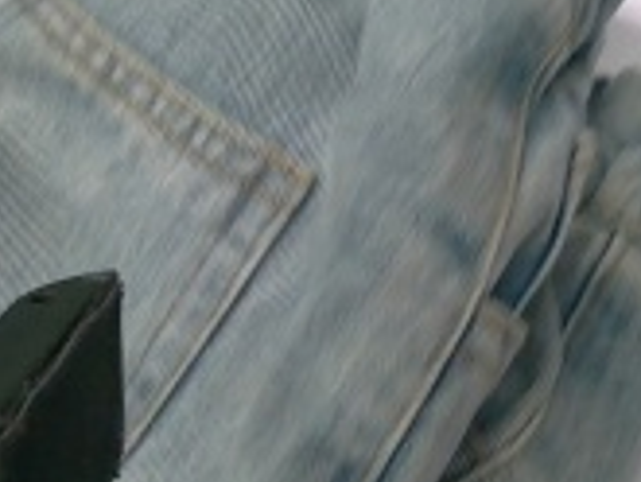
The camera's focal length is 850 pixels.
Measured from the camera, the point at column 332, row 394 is 0.137 metres away.
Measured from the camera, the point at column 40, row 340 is 0.080 metres away.
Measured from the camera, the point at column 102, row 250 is 0.163 metres away.
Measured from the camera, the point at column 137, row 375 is 0.153 metres away.
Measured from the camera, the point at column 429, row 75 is 0.145 metres away.
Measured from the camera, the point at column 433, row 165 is 0.143 metres away.
